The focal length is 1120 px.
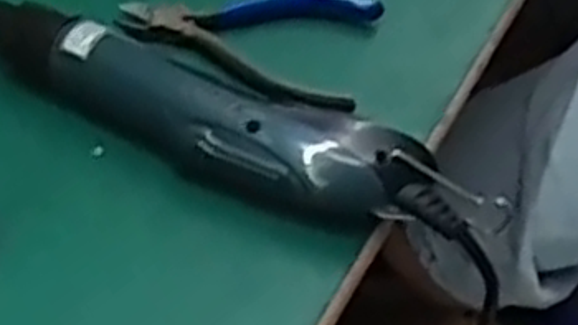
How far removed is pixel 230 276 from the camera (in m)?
0.422

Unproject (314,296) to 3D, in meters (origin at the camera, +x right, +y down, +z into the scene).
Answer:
(0.010, 0.051, 0.425)

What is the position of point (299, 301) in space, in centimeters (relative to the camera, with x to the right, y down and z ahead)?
(0.4, 5.2, 42.1)

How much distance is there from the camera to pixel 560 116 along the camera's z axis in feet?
2.984

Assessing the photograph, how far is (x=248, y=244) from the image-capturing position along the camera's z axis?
43.7 centimetres

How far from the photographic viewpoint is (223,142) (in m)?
0.448

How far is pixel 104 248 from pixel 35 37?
0.377 ft

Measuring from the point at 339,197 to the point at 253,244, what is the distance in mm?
39

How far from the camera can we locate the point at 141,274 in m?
0.420

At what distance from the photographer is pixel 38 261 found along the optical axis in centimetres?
41.7

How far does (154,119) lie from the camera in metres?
0.460

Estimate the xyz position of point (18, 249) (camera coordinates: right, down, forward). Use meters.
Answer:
(-0.103, 0.033, 0.418)

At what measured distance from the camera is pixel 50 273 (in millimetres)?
416

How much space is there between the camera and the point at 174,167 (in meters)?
0.458

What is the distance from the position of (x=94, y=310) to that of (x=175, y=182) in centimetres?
7.1

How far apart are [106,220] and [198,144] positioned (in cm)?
4.9

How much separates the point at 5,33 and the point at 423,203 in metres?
0.199

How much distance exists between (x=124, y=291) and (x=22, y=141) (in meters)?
0.089
